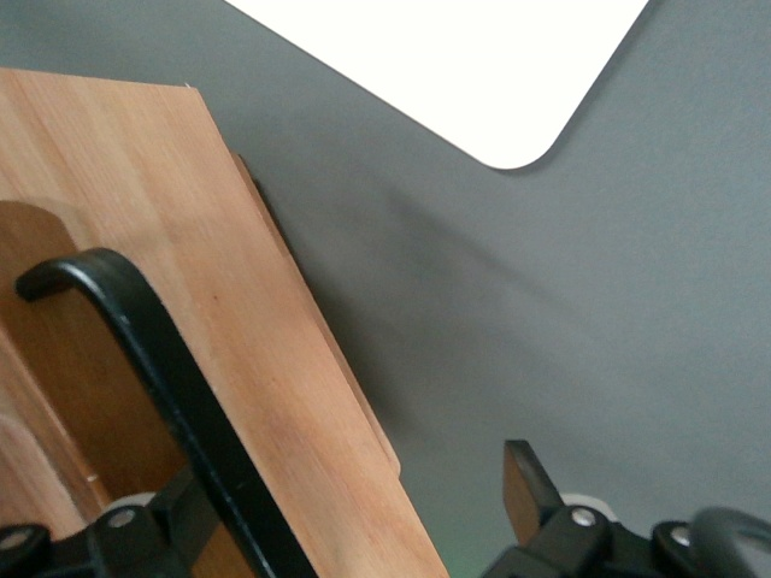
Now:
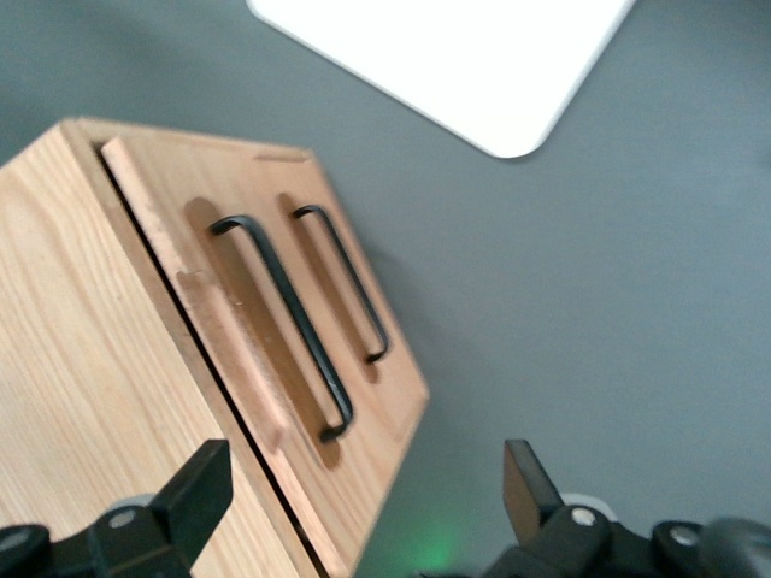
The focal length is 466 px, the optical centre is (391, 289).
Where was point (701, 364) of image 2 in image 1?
out of view
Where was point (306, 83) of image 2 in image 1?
[229, 45]
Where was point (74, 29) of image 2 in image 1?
out of view
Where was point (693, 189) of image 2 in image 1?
out of view
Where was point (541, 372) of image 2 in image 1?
[565, 469]
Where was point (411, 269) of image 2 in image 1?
[384, 315]
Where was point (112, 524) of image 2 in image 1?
on the gripper
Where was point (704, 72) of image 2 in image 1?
out of view
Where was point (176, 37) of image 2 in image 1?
out of view
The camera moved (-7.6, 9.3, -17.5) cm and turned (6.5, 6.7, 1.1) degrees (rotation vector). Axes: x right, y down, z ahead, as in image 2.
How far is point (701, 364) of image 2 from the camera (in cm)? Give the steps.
In image 1: out of view, so can't triangulate
Depth ≈ 50.9 cm
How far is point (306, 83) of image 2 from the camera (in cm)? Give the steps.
In image 1: (229, 45)
Lens distortion: small
With the camera's turn undone = (229, 45) rotated by (-6.5, -6.7, -1.1) degrees = (171, 103)
Shift in x = 171 - 306 = -135 px
Pixels from centre = 171 - 391 = -220 px
Depth = (focal length * move right - pixels from centre * move ahead) / shift = (466 * (-7.6) - (-220) * (-17.5)) / (-135) = (-3541.6 - 3850) / (-135) = -7391.6 / (-135) = 54.8 cm
